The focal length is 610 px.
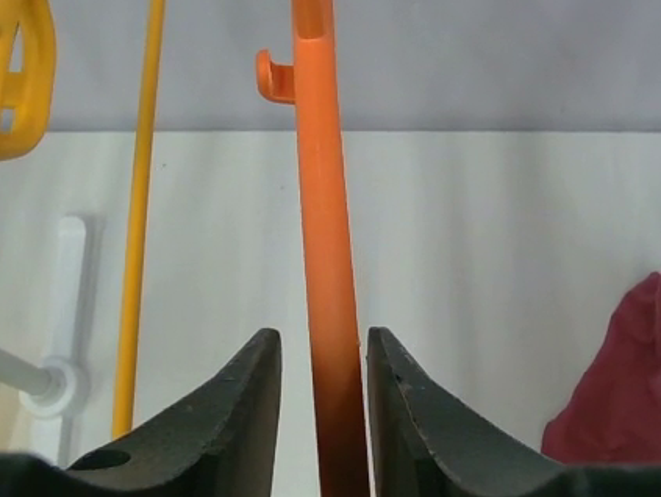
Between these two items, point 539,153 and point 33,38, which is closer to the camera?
point 33,38

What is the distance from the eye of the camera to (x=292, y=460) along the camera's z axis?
559mm

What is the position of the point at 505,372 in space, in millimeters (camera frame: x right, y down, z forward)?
(167, 118, 580)

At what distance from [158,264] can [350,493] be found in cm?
56.1

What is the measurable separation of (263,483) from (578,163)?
641 millimetres

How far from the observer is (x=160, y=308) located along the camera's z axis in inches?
24.73

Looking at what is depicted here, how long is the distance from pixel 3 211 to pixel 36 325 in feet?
0.49

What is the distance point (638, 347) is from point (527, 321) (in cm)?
10.2

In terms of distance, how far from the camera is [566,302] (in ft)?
1.98

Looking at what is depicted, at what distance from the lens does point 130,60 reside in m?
0.62

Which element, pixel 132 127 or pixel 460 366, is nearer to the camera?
pixel 460 366

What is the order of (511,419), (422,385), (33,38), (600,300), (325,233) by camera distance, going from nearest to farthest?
(422,385) < (325,233) < (33,38) < (511,419) < (600,300)

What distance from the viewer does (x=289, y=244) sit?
64.8 centimetres

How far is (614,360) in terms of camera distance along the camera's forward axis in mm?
565

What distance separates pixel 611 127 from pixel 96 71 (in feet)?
1.85

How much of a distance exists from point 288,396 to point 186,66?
1.137 ft

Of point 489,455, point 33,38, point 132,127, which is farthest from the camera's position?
point 132,127

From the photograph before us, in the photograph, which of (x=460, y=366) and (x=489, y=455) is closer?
(x=489, y=455)

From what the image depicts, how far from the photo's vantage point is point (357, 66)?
61.8 centimetres

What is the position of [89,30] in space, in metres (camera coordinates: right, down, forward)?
(-0.231, -0.210, 0.589)

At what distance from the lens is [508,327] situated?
0.60m

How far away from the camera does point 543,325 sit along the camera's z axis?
1.956 ft

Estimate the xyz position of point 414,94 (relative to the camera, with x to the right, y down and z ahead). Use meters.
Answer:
(0.090, -0.163, 0.649)
